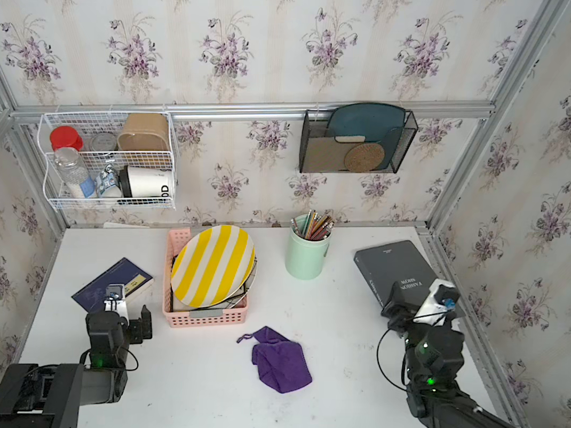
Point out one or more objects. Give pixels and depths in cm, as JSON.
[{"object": "teal plate in organizer", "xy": [351, 123], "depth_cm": 93.9}, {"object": "round woven coaster", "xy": [360, 157], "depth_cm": 99.1}, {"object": "white mug with black print", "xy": [134, 181], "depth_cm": 93.9}, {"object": "red capped jar", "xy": [60, 137], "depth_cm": 93.3}, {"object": "clear plastic bottle", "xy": [70, 169], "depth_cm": 87.6}]
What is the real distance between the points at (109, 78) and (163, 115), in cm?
15.2
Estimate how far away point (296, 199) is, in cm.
121.4
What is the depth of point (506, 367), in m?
0.97
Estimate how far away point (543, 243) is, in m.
0.86
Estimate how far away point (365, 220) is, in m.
1.27
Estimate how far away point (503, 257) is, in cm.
98.9
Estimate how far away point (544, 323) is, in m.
0.86
